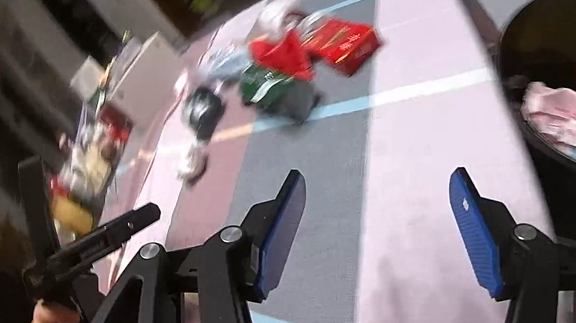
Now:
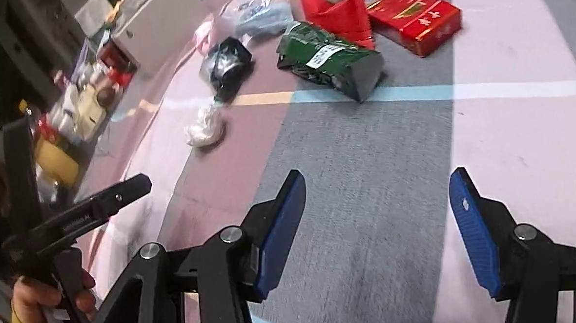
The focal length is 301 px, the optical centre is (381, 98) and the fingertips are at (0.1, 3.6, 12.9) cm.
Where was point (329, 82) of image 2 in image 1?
[276, 110]
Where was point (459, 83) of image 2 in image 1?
[376, 93]
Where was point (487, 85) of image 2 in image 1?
[400, 89]
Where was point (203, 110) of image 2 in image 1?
[187, 150]
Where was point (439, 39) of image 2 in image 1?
[360, 58]
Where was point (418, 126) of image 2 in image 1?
[343, 135]
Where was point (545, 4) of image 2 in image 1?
[459, 5]
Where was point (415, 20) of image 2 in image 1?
[337, 47]
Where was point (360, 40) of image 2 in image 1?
[297, 71]
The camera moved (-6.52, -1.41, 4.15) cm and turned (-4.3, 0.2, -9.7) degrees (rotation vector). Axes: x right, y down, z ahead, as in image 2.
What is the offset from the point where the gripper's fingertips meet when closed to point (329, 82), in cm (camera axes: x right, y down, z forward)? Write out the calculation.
Match in image 1: (276, 110)
Lens distortion: too large to triangulate
Estimated depth ~ 26.3 cm
Right of the camera = (x - centre x) * depth / focal length = (329 - 381) * 26.3 / 301 = -4.5 cm
Down from the camera = (y - centre y) * depth / focal length = (82 - 98) * 26.3 / 301 = -1.4 cm
From the fingertips = (right, down, depth) - fingertips = (-4.5, -1.4, 26.3) - (0.1, 3.6, 12.9) = (-4.6, -5.0, 13.4) cm
Would the fingertips close on that exact spot? no
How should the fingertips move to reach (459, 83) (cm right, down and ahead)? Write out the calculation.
Match in image 1: (376, 93)
Lens distortion: small
Without the rotation = (376, 93) rotated by (4.3, -0.2, 9.7) degrees = (378, 70)
Parallax in x = 378 - 459 = -81 px
Pixels from centre = 378 - 381 = -3 px
Depth = (focal length * move right - pixels from centre * move ahead) / parallax = (301 * (-6.52) - (-3) * 4.15) / (-81) = (-1962.52 - (-12.45)) / (-81) = -1950.07 / (-81) = 24.1 cm
Right of the camera = (x - centre x) * depth / focal length = (459 - 381) * 24.1 / 301 = 6.2 cm
Down from the camera = (y - centre y) * depth / focal length = (83 - 98) * 24.1 / 301 = -1.2 cm
From the fingertips = (right, down, depth) - fingertips = (6.2, -1.2, 24.1) - (0.1, 3.6, 12.9) = (6.1, -4.8, 11.2) cm
Would the fingertips close on that exact spot? no
